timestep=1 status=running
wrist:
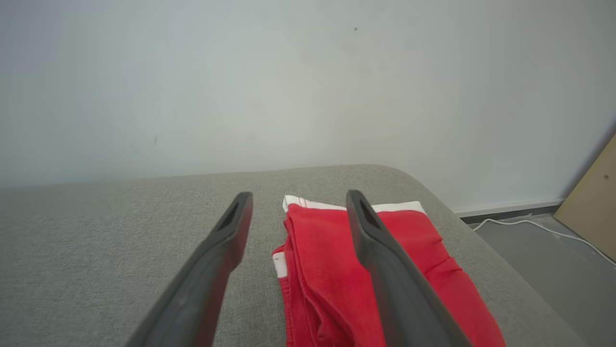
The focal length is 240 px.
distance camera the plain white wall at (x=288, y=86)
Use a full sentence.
In camera coordinates, the plain white wall at (x=288, y=86) has a depth of 42 cm.
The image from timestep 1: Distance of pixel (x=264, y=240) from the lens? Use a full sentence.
The camera is separated from pixel (x=264, y=240) by 22 cm.
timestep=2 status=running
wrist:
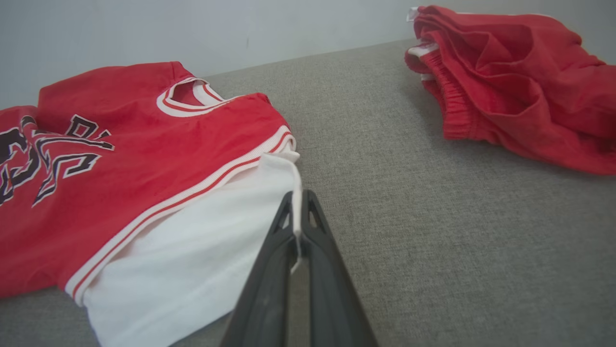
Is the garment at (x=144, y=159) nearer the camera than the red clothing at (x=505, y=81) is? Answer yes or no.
no
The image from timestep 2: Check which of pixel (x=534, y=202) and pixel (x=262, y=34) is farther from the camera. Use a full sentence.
Looking at pixel (x=534, y=202) and pixel (x=262, y=34), the one further back is pixel (x=262, y=34).
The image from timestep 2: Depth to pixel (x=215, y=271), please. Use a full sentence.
Measured from the camera, pixel (x=215, y=271) is 12 cm away.
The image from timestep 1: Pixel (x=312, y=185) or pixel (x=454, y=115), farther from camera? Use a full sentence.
Seen from the camera, of pixel (x=312, y=185) and pixel (x=454, y=115) the further one is pixel (x=454, y=115).
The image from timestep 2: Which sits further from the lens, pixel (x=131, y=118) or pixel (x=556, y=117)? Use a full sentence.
Ranking pixel (x=556, y=117) and pixel (x=131, y=118) by depth, the farther comes out as pixel (x=131, y=118).
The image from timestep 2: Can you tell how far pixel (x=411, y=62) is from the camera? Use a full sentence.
The distance from the camera to pixel (x=411, y=62) is 19 cm.
